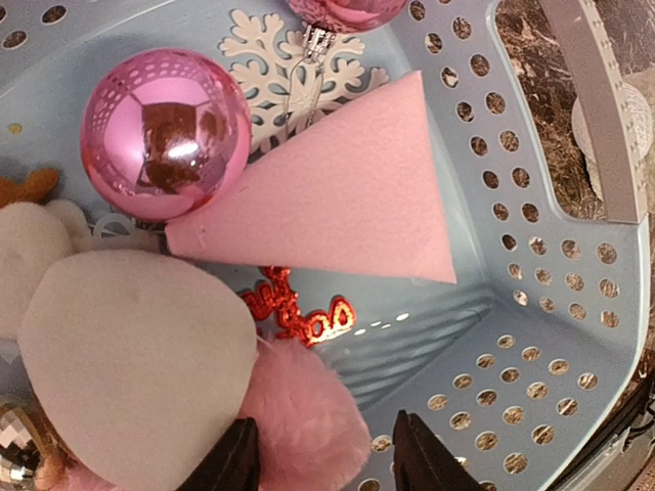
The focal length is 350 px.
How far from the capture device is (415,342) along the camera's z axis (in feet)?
0.483

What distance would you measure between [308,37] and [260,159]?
4.9 cm

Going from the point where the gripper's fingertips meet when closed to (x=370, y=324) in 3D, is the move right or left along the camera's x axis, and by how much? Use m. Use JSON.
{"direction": "right", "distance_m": 0.019}

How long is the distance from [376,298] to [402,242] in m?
0.024

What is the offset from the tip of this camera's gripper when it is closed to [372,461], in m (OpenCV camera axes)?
(0.018, 0.030, 0.027)

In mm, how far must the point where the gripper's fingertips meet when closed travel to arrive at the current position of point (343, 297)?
54

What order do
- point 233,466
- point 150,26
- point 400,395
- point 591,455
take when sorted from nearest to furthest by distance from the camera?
1. point 233,466
2. point 150,26
3. point 400,395
4. point 591,455

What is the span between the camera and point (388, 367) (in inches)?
5.73

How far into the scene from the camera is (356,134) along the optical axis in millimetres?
116

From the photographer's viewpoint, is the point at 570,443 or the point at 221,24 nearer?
the point at 570,443

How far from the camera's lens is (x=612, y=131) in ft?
0.237

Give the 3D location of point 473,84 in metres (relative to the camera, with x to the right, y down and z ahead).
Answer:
(0.055, -0.057, 0.107)

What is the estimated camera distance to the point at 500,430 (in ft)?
0.341

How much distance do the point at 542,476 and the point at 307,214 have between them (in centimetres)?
11.9

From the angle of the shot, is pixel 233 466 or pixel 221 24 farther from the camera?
pixel 221 24

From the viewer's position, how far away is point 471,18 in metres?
0.091

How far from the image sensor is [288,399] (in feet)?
0.284

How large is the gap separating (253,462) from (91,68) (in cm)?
13.7

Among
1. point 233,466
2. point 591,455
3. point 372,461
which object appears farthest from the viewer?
point 591,455

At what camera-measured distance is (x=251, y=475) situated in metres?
0.078

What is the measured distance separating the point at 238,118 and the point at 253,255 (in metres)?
0.045

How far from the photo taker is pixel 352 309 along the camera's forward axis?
0.134m

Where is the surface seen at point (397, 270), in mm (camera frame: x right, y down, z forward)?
(30, 9, 130)

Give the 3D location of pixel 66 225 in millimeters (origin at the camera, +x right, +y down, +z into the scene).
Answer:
(-82, -7, 93)

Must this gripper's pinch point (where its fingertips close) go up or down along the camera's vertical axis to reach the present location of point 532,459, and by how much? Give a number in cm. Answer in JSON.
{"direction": "down", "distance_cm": 1.7}

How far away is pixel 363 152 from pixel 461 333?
96 mm
